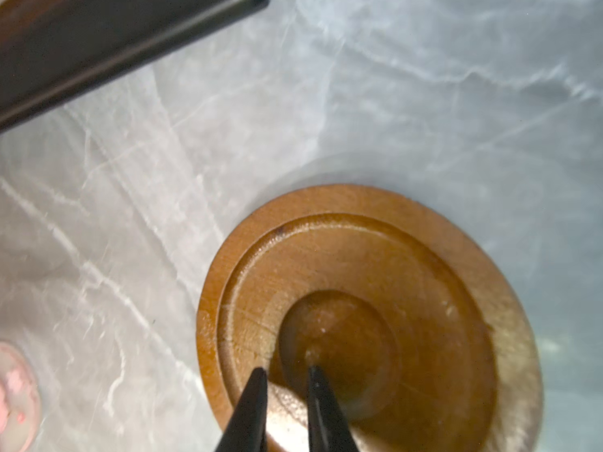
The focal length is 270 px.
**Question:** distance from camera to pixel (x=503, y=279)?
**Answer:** About 3.1 inches

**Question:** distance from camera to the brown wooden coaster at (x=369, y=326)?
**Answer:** About 3.5 inches

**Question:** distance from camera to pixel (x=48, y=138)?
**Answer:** About 5.8 inches

